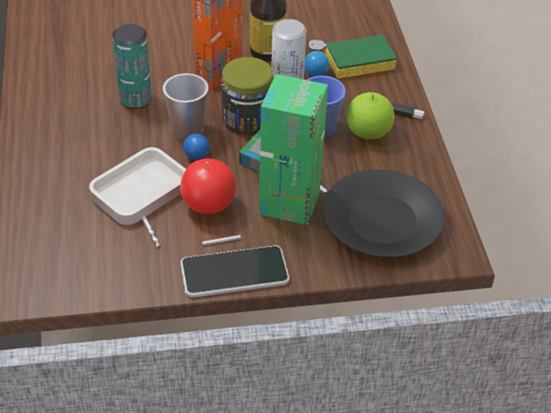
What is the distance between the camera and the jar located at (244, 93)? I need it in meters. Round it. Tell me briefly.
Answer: Roughly 1.6 meters from the viewpoint.
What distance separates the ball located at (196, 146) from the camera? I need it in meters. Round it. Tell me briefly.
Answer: About 1.6 meters from the camera.
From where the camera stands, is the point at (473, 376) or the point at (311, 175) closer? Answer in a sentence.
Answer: Pretty sure it's the point at (473, 376).
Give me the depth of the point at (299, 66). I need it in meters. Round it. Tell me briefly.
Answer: 1.6 meters from the camera.
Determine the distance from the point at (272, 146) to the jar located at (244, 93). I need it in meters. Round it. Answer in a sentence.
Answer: My estimate is 0.2 meters.
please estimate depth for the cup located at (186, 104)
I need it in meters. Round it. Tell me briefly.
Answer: Roughly 1.6 meters.
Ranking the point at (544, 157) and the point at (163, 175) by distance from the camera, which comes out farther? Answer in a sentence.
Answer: The point at (544, 157) is the more distant one.
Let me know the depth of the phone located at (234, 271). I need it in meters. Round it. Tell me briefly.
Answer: Close to 1.4 meters.
